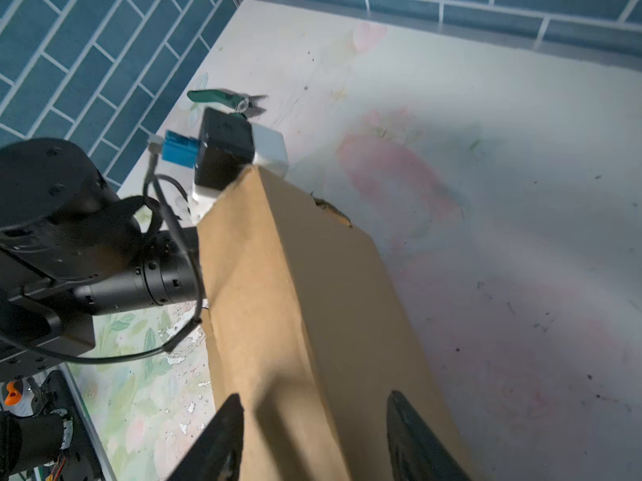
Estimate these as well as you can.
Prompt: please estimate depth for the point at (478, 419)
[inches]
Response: Around 9.5 in

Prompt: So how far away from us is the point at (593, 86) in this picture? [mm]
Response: Around 293 mm

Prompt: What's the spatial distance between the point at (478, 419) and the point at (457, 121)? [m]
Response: Around 0.294 m

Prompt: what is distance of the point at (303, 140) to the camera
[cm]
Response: Around 40.2 cm

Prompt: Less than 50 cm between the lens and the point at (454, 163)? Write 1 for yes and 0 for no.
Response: 1

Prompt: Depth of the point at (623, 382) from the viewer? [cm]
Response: Around 22.0 cm

